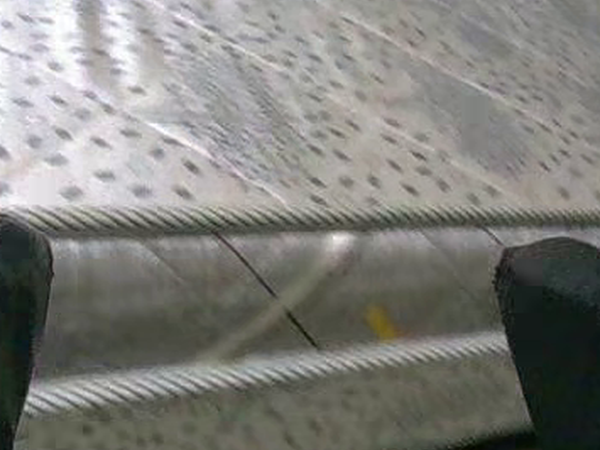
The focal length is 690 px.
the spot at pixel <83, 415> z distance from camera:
11.5 inches
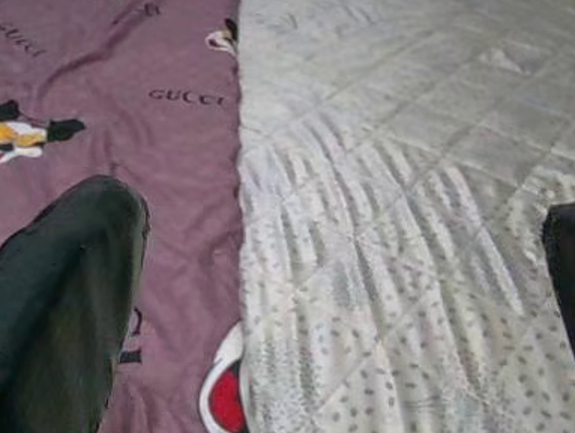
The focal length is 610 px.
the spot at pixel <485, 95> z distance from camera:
34.5 inches
